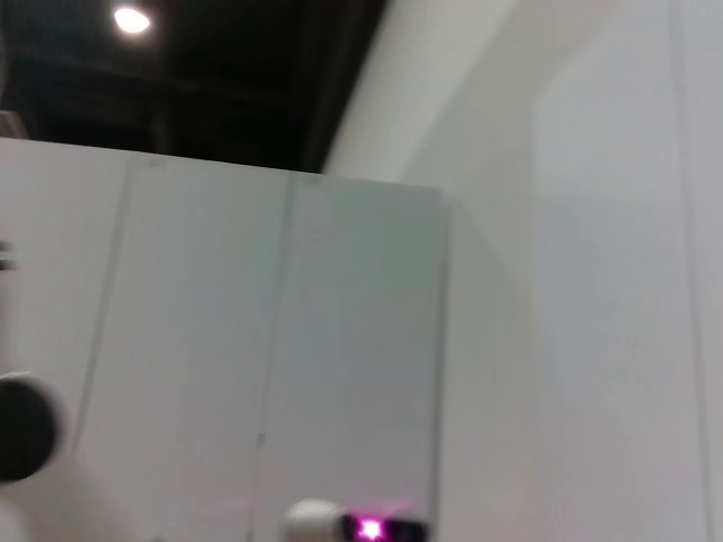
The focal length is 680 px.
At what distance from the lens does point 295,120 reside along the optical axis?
482.6 centimetres

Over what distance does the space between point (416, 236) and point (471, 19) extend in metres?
0.514

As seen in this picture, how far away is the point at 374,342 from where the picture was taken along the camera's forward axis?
1449 mm

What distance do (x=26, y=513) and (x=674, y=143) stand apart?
1250 millimetres

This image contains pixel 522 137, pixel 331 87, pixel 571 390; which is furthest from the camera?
pixel 331 87

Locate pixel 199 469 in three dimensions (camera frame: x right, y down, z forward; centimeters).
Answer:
(-32.9, 38.0, 133.4)

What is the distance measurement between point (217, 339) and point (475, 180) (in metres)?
0.625

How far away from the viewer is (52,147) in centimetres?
146.7

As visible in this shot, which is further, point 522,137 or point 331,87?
point 331,87

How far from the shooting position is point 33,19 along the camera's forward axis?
405.8cm

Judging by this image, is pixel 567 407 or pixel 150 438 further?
pixel 150 438

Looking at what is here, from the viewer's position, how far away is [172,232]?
1459 millimetres

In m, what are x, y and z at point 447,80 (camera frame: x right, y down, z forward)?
(0.194, -0.474, 1.685)

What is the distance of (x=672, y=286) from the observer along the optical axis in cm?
76.9

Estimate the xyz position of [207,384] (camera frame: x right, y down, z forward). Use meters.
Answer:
(-0.326, 0.224, 1.381)

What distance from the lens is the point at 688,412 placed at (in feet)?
2.358

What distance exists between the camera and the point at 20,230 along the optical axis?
1417 millimetres

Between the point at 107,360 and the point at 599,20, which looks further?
the point at 107,360

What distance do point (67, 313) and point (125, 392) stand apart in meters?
0.202

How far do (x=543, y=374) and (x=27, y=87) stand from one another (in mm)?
4497

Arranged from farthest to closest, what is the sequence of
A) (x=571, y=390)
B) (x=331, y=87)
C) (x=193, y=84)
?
(x=193, y=84), (x=331, y=87), (x=571, y=390)

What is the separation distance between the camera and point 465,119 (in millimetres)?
1516

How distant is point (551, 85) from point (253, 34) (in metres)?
3.393
